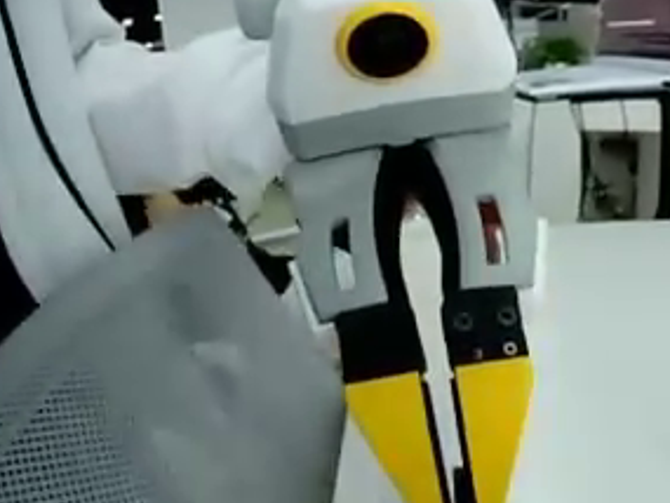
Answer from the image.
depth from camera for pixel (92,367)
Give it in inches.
Approximately 8.1in.
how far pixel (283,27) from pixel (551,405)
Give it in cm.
Approximately 26.4cm.
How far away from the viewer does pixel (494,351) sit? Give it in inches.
Approximately 4.8in.
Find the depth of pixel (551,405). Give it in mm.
Approximately 280mm.
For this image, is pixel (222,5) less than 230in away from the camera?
Yes.
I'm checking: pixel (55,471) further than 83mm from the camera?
Yes.
